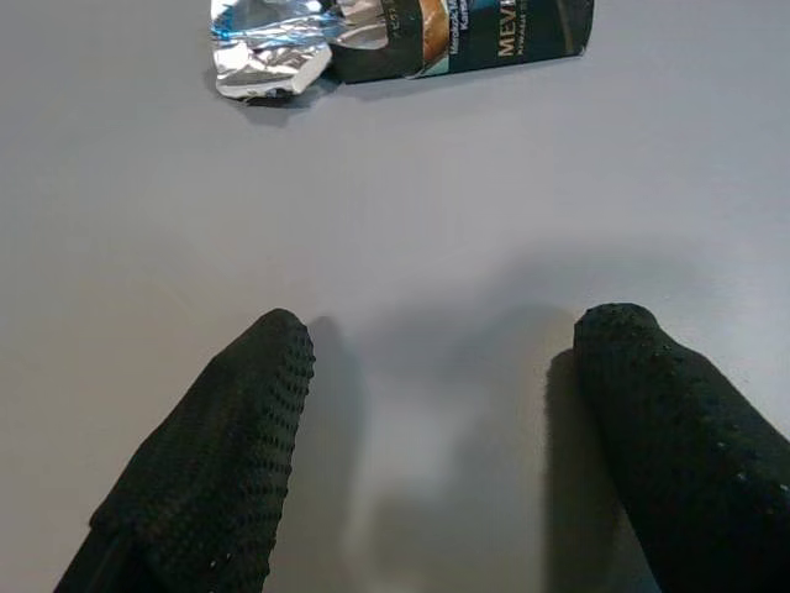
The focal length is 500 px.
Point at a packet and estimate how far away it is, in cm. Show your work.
Location: (275, 46)
Edges: (214, 49), (583, 49)
Span in the image = 583 - 214 = 369 px
Physical span ~ 12.2 cm
Depth = focal length * physical span / span in the image = 500 * 12.2 / 369 = 16.5 cm
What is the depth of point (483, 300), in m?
0.113
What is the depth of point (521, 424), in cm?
9.9
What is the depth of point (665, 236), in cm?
11.5
